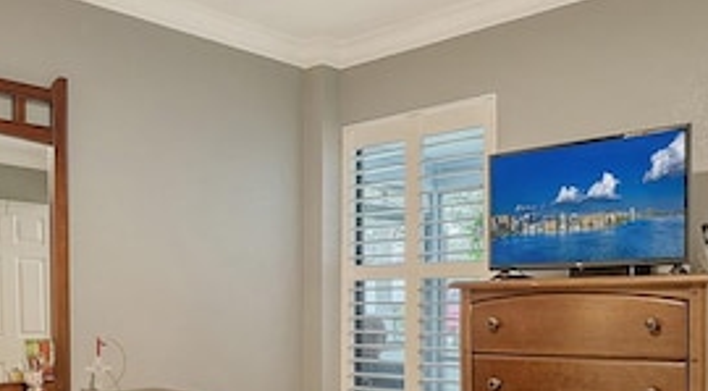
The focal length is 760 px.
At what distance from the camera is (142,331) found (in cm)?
340

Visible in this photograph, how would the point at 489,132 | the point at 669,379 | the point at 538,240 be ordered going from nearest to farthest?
the point at 669,379
the point at 538,240
the point at 489,132

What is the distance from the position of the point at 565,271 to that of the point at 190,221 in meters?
1.75

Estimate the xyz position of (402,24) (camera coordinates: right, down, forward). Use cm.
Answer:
(25, -83, 390)

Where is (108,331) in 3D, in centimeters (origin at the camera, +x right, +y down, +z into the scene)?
(-105, 59, 328)

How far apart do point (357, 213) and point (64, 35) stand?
1648mm

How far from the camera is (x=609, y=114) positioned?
126 inches

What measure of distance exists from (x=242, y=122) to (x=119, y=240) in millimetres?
906

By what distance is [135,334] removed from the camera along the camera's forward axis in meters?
3.37

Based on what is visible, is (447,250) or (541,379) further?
(447,250)

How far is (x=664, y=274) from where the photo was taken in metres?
2.61

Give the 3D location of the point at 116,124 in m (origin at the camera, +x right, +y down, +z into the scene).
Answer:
(-1.02, -0.29, 3.43)

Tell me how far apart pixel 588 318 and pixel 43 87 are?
2.31 metres

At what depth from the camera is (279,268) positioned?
158 inches

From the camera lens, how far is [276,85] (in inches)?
162

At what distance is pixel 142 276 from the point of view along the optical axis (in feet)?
11.3

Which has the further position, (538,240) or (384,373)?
(384,373)

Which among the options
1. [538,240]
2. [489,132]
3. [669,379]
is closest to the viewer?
[669,379]

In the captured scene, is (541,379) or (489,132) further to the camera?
(489,132)

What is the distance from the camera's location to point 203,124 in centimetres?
374

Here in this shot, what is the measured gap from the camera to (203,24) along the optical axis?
149 inches

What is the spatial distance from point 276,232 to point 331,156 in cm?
52

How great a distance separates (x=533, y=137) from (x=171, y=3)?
1.74 m
